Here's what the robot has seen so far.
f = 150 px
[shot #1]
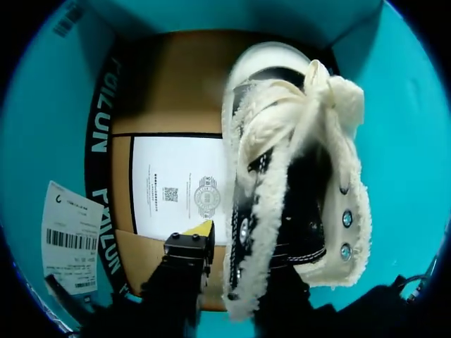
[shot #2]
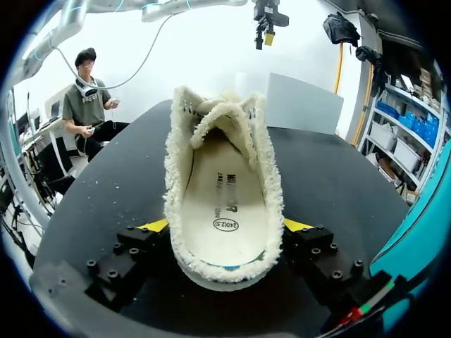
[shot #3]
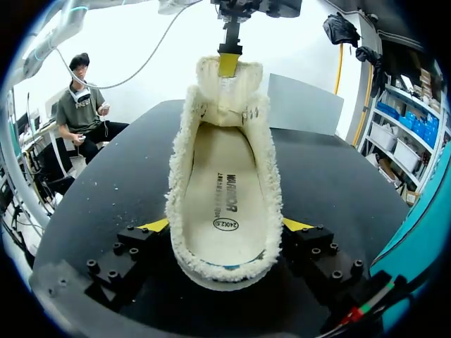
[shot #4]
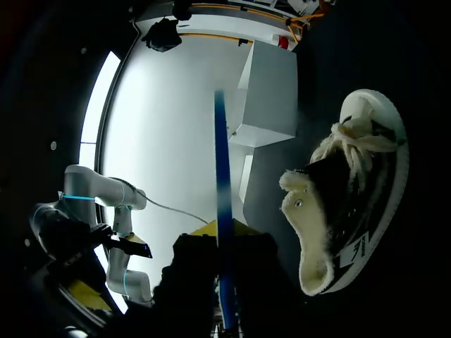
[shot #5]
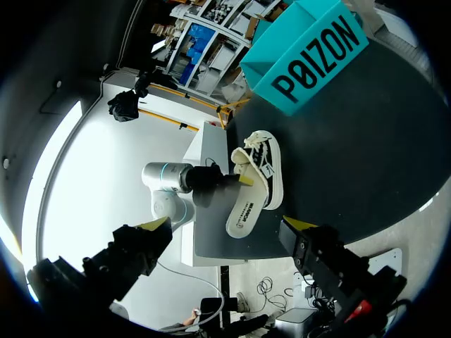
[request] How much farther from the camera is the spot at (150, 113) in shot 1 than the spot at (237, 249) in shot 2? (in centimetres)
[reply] 5.5 cm
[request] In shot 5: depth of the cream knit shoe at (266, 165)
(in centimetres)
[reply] 38.1 cm
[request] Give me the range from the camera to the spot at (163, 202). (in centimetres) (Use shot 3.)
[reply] 13.8 cm
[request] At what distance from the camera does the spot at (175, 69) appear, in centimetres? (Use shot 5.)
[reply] 237.4 cm
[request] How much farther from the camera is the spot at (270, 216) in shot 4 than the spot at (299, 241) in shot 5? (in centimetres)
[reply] 34.4 cm
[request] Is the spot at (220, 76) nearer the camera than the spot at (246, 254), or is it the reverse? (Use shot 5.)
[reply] the spot at (246, 254)
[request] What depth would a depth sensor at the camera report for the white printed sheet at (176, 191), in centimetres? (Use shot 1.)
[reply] 13.9 cm
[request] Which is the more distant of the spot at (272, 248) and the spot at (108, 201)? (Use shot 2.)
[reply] the spot at (108, 201)
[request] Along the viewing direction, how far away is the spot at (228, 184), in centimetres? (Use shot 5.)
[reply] 41.1 cm
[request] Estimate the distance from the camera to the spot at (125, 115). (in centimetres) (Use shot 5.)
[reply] 126.4 cm
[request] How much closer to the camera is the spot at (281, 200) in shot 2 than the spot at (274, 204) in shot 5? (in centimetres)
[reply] 26.7 cm
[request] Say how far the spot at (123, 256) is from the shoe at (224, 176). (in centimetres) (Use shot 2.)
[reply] 10.3 cm
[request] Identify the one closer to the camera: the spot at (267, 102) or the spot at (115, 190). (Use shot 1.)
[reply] the spot at (267, 102)
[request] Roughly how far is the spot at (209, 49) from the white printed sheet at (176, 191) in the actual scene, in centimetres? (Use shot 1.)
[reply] 16.0 cm
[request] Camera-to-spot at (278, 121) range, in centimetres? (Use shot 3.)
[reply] 35.8 cm
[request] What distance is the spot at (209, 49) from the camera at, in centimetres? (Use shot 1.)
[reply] 12.8 cm
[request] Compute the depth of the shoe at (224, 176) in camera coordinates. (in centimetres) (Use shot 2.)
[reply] 13.4 cm
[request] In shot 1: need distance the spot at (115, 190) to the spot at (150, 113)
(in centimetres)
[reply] 9.7 cm
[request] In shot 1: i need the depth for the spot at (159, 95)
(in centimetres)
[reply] 13.1 cm
